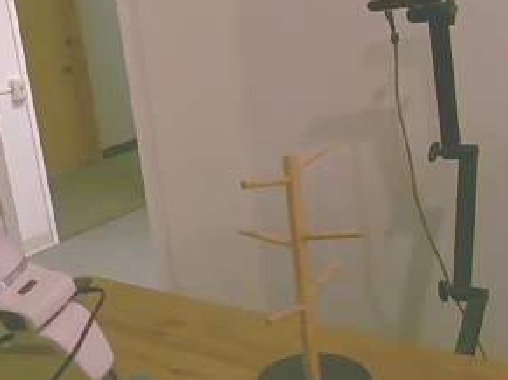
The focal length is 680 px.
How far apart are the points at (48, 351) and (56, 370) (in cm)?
2.4
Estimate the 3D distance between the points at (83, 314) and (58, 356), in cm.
4.8
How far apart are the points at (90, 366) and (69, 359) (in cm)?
2.2
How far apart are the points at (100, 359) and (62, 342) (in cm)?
4.6
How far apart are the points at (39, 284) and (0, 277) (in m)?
0.037
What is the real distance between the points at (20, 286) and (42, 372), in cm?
9.8
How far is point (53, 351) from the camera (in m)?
0.661
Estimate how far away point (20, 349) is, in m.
0.697
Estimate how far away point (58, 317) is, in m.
0.645
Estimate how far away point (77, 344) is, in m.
0.642
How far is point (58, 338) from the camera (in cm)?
63.2
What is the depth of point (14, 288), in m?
0.657
